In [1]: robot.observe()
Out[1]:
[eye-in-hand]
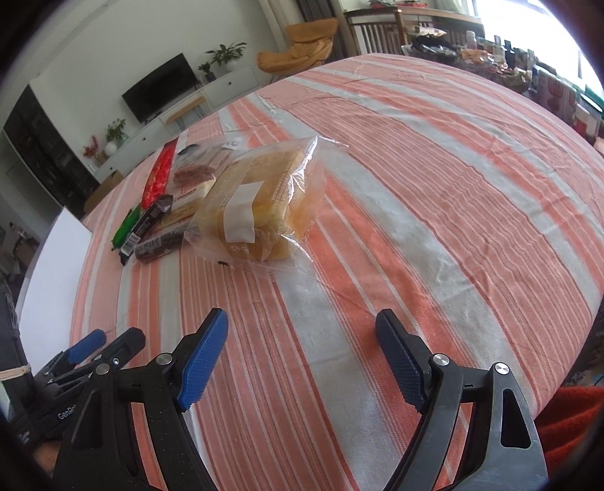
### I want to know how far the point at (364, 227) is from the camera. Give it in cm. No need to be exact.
16

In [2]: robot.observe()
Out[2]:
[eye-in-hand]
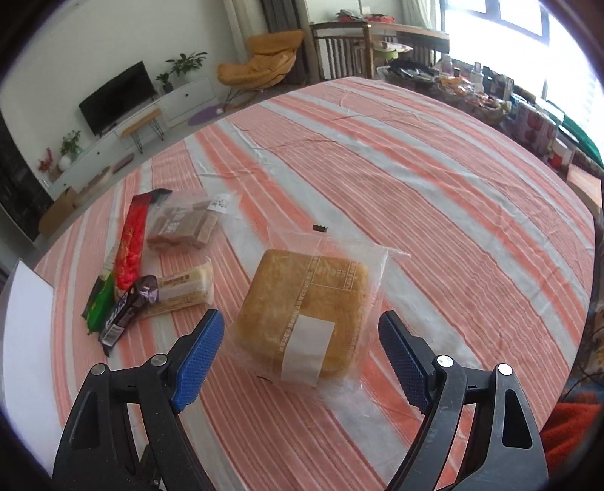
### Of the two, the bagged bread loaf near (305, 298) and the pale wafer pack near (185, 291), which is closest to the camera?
bagged bread loaf

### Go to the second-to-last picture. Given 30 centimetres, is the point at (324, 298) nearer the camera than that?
Yes

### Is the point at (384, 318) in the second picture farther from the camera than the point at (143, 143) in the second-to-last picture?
No

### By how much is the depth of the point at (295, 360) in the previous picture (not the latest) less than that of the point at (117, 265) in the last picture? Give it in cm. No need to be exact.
7

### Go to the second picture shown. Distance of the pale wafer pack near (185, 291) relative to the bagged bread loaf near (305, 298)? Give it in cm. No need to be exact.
12

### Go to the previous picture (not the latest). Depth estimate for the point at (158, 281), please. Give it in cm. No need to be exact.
20

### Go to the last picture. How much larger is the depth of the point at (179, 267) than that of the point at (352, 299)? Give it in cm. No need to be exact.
10

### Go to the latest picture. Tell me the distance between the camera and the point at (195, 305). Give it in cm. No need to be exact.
19

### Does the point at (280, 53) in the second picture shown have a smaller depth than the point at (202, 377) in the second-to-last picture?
No

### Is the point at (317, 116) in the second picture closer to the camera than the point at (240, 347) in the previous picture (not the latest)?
No

